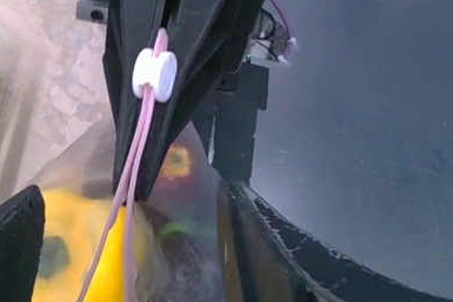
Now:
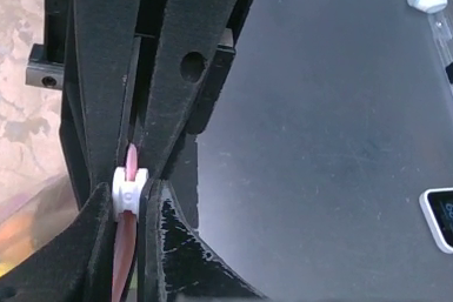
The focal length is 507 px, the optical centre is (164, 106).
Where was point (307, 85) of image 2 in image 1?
[374, 92]
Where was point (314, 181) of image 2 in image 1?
[371, 187]
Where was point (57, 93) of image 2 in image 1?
hidden
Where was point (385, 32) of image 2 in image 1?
out of view
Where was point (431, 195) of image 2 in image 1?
out of view
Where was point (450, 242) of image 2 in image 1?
out of view
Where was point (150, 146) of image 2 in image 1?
moved
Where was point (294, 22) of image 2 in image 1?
[368, 30]
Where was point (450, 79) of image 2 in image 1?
out of view
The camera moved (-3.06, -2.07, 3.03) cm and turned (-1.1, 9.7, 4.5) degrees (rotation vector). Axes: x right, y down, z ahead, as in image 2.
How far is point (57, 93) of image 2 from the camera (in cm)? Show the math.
Same point in image 1: hidden, so can't triangulate
Depth ≈ 57.3 cm
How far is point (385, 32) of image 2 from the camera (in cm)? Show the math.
Same point in image 1: out of view, so can't triangulate
Depth ≈ 77.2 cm
